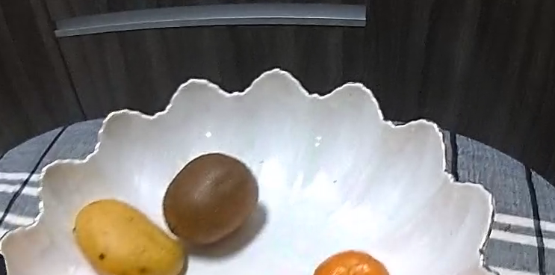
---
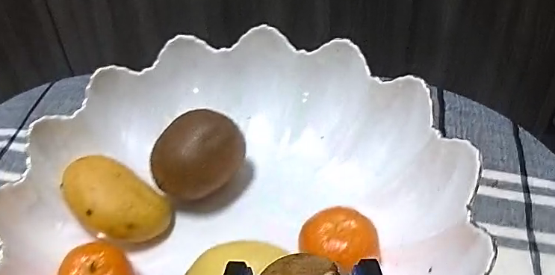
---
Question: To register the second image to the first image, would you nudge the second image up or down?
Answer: down

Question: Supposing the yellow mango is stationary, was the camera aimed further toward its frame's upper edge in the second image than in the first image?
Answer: no

